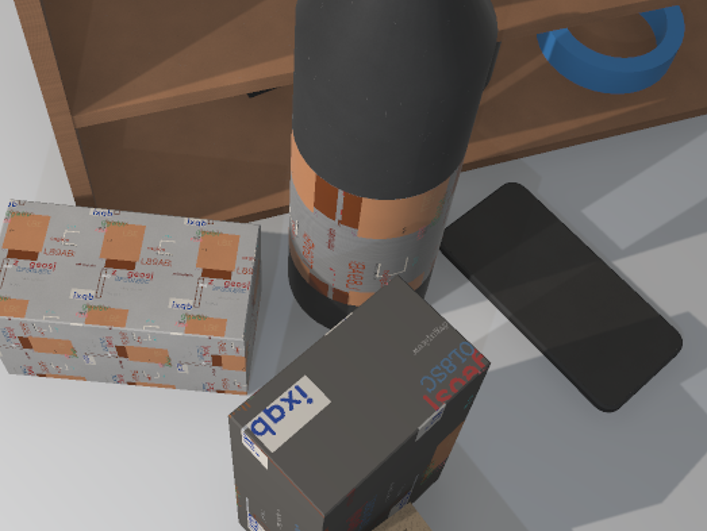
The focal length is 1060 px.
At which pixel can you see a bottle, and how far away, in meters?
[384, 92], 0.434 meters

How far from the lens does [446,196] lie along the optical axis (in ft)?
1.749

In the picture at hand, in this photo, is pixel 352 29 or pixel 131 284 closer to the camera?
pixel 352 29

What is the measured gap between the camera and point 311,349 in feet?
1.483

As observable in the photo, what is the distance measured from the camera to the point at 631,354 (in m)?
0.637

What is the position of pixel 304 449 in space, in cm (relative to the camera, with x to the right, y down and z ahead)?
(-1.9, 7.4, 43.1)

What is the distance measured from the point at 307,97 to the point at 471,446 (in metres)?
0.245

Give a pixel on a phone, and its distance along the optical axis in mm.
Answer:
[561, 296], 653 mm

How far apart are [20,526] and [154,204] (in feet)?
0.665

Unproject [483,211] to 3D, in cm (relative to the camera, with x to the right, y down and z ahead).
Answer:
(8.3, -3.5, 67.8)

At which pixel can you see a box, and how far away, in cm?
[125, 297], 55.6 cm

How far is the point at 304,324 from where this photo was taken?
641 millimetres

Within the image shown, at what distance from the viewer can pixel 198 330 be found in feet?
1.805

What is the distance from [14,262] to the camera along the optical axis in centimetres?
56.2

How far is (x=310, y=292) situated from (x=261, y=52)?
0.468 feet

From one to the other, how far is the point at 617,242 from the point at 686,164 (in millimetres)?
85

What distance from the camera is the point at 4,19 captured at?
28.93 inches

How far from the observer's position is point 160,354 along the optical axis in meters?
0.574
